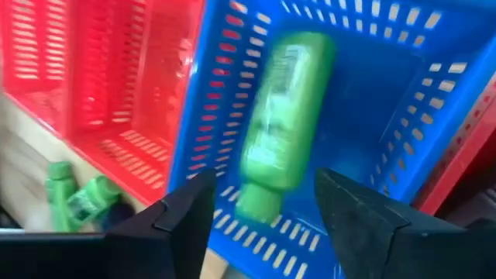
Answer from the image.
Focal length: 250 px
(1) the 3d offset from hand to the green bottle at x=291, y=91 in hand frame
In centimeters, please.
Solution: right by 1.4, up by 3.1, forward by 4.2
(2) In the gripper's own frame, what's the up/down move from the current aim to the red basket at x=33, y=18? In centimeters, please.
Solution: up by 7.9
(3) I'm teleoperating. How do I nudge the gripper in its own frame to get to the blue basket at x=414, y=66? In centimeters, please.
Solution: right by 7.7, up by 4.5, forward by 4.0
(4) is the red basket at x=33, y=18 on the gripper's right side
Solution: no
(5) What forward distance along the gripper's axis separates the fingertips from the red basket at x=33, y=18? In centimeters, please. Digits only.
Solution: 17.0
